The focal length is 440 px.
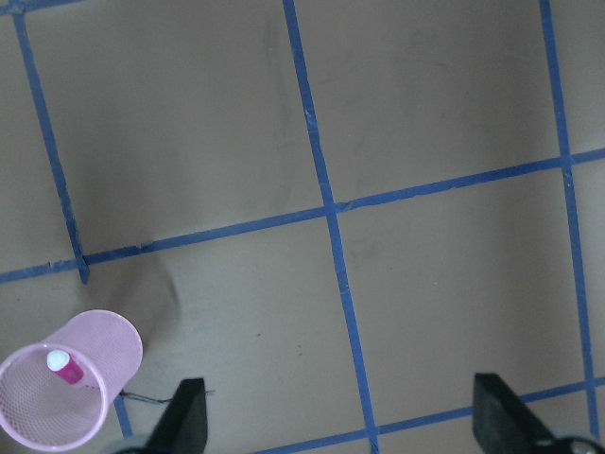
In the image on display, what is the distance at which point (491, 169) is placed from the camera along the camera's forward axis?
1.411ft

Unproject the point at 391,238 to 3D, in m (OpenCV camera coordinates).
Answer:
(0.086, 0.012, 0.435)

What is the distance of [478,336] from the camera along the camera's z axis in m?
0.452

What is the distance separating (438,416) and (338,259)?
0.200 metres

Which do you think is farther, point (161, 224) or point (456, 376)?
point (456, 376)

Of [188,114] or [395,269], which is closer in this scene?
[188,114]

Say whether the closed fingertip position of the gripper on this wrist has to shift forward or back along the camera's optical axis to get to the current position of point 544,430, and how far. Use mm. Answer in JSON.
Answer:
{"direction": "back", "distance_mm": 49}

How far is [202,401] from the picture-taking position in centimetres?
14.0

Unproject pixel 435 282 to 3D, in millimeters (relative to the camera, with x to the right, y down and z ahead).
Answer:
(131, 56, 442)

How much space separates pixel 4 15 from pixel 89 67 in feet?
0.288

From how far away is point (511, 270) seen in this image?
44.4 centimetres

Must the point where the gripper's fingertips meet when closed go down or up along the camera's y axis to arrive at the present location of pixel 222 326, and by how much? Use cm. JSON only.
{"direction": "down", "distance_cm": 4.2}

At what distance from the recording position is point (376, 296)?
442 millimetres

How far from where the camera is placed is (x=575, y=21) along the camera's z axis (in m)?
0.416

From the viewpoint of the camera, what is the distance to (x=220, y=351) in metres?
0.442

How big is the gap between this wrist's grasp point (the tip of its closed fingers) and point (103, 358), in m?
0.277

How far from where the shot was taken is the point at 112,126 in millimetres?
410

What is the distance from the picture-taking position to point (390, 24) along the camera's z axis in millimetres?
409

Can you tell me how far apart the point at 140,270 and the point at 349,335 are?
217 mm

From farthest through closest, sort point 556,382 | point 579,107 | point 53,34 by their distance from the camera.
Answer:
point 556,382, point 579,107, point 53,34

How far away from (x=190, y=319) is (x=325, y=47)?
292mm

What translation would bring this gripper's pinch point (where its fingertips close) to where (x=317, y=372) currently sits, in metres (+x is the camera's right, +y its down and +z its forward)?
(0.001, 0.091, 0.289)

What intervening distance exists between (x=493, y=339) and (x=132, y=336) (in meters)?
0.362

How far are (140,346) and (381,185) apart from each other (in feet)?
0.932

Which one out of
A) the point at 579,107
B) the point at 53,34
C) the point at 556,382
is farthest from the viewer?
the point at 556,382

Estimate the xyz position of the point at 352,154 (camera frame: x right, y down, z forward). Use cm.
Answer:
(4.6, -7.0, 42.3)

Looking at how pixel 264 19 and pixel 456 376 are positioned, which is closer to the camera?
pixel 264 19
